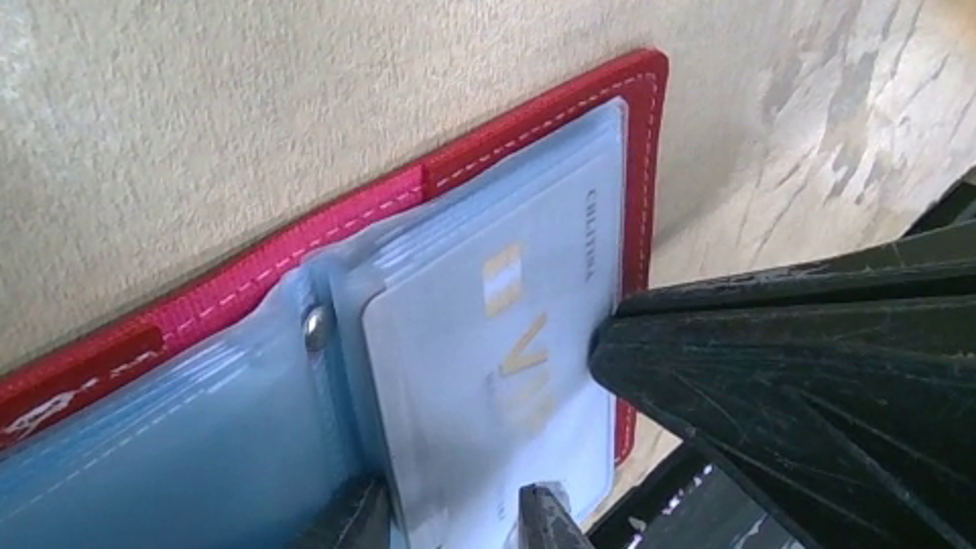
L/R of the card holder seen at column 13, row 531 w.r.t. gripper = left
